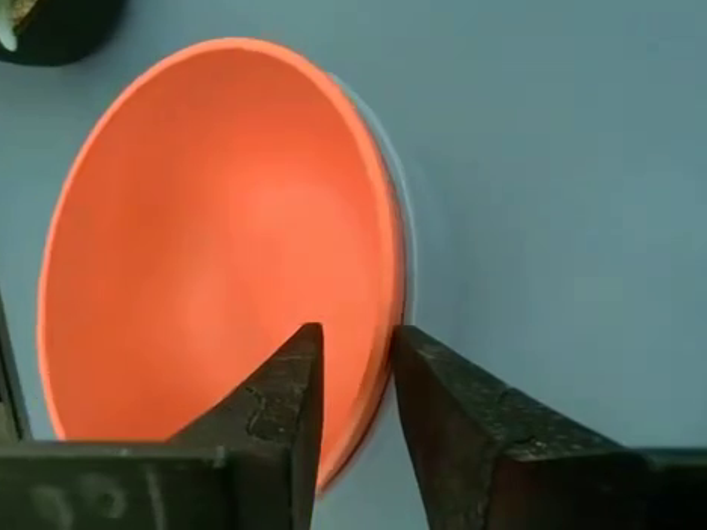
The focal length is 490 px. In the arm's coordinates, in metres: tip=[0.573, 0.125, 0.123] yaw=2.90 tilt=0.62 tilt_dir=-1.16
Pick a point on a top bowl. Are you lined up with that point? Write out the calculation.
Top bowl: at (226, 238)
Spot straight below the gripper: (439, 333)
Offset right in the picture ≈ -0.052 m
Offset up in the picture ≈ 0.031 m
Picture right, in the arm's axes = (cos(yaw), sin(yaw)) = (cos(2.90), sin(2.90)) = (-0.971, 0.239)
Picture up, in the arm's axes = (-sin(yaw), cos(yaw)) = (-0.239, -0.971)
Move = offset right * picture right + offset up * picture up = -0.052 * (-0.971, 0.239) + 0.031 * (-0.239, -0.971) = (0.043, -0.043) m
Target = tip + move = (0.573, 0.125) + (0.043, -0.043) = (0.616, 0.082) m
Distance to move = sqrt(0.043^2 + (-0.043)^2) = 0.061 m
Lined up (within 0.02 m)? 0.061 >= 0.02, so no
